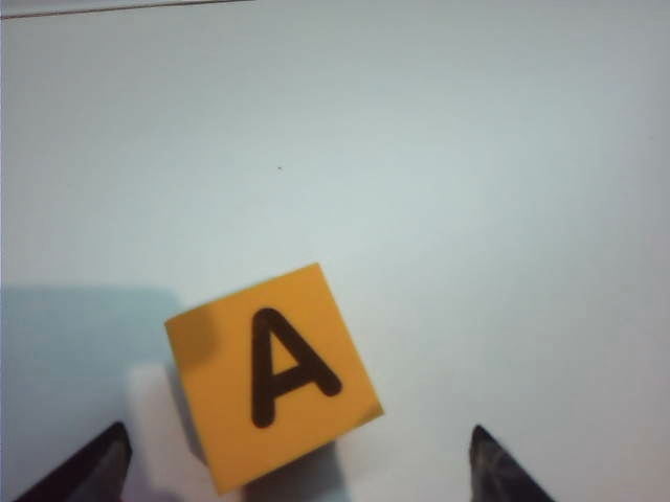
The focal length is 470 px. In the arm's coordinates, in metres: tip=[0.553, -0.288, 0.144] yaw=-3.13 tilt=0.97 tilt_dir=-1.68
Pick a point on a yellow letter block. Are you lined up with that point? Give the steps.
Yellow letter block: pixel (273, 375)
Where the gripper would land if it went straight down: (283, 453)
Gap right in the image ≈ -0.005 m
Gap up in the image ≈ 0.020 m
Image right, in the arm's axes = (cos(yaw), sin(yaw)) = (cos(-3.13), sin(-3.13)) = (-1.000, -0.012)
Image up, in the arm's axes = (-sin(yaw), cos(yaw)) = (0.012, -1.000)
Move = gap right * image right + gap up * image up = -0.005 * (-1.000, -0.012) + 0.020 * (0.012, -1.000) = (0.005, -0.020) m
Target = tip + move = (0.553, -0.288) + (0.005, -0.020) = (0.558, -0.308) m
Length of the move = sqrt(0.005^2 + (-0.020)^2) = 0.021 m
Lined up (within 0.02 m)? 0.021 >= 0.02, so no
